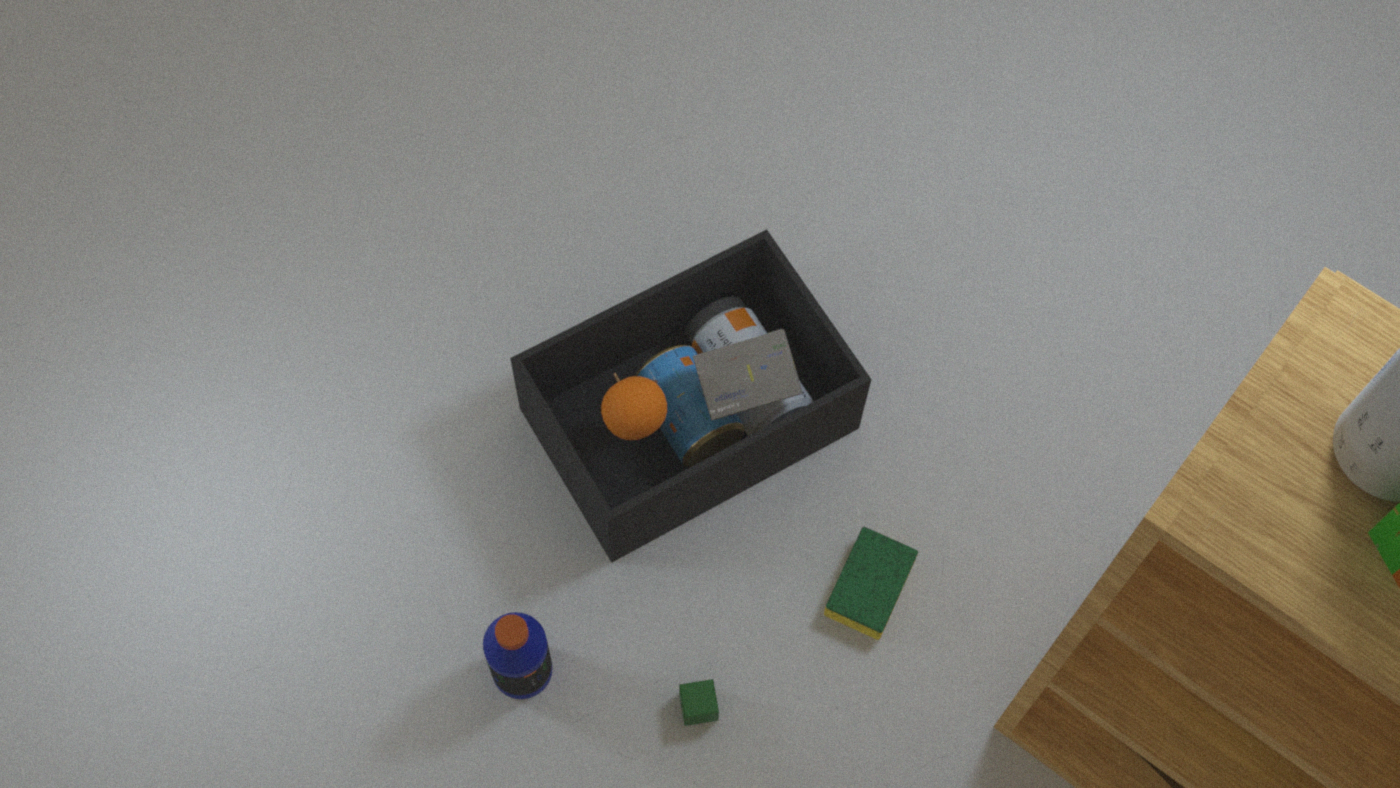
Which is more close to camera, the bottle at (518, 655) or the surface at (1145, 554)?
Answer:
surface at (1145, 554)
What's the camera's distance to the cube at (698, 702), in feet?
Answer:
5.2
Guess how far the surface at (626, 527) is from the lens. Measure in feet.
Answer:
5.3
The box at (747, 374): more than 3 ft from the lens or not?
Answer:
yes
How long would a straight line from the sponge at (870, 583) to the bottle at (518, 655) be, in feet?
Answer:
1.2
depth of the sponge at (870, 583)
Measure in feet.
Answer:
5.4
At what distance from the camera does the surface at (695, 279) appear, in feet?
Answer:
5.6
